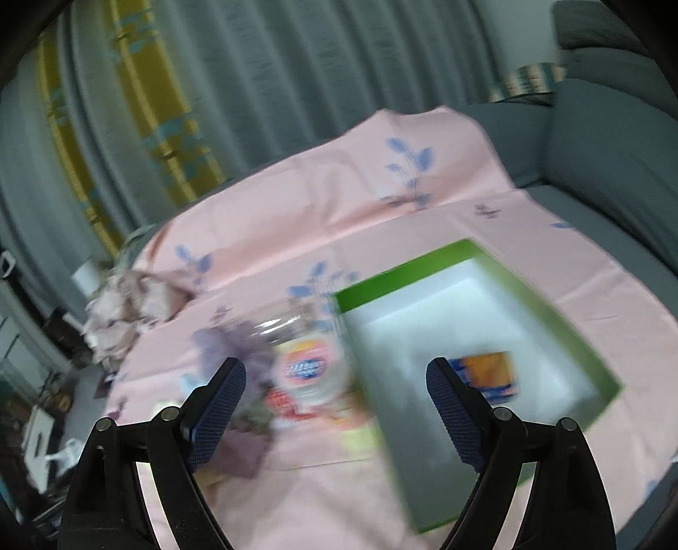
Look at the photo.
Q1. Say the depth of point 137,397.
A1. About 38.7cm.

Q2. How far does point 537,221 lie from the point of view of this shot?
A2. About 40.7cm.

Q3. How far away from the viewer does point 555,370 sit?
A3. About 20.1cm.

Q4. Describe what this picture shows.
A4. A two-fingered gripper is held over a sofa draped in a pink sheet, with a green-rimmed white box holding a small yellow-orange and blue pack beside a pile of assorted items, and grey and yellow curtains behind.

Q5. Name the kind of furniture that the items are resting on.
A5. a sofa covered with a sheet

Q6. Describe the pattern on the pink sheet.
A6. blue leafy sprigs

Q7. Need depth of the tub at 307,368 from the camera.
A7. About 20.6cm.

